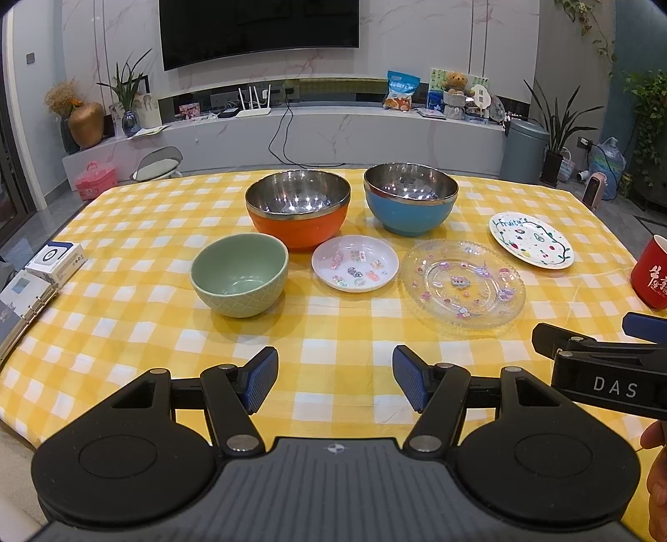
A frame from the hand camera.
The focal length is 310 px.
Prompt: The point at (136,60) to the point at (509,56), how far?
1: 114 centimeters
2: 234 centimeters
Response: 2

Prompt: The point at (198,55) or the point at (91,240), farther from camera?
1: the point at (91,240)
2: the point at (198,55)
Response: 2

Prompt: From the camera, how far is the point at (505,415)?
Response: 6 centimeters

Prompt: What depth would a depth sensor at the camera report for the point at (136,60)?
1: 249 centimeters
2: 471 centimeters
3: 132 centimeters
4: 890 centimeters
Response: 3

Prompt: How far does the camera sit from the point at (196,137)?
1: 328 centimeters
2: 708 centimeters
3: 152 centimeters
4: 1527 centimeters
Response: 3

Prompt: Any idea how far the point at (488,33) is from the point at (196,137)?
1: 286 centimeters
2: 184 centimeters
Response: 2

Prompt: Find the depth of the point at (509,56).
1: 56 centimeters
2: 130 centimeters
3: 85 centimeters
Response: 2

